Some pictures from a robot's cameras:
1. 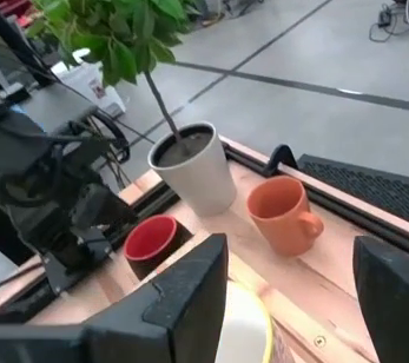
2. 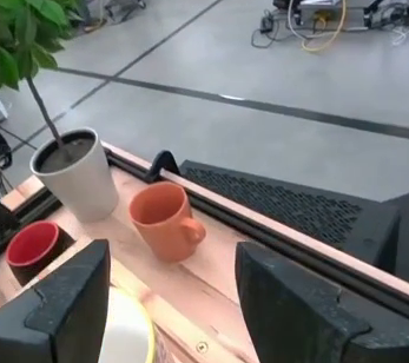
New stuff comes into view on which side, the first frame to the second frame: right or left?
right

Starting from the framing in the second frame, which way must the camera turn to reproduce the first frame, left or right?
left

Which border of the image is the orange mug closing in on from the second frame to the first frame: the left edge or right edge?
right edge

